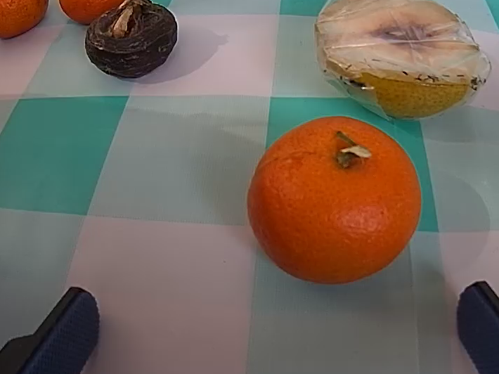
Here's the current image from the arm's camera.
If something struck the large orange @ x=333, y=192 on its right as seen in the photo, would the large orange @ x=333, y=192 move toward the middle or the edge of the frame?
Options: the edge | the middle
the middle

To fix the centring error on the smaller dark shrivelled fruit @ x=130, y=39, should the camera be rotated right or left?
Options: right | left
left

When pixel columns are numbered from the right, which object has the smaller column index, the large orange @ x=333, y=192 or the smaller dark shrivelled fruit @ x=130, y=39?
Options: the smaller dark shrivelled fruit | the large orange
the large orange

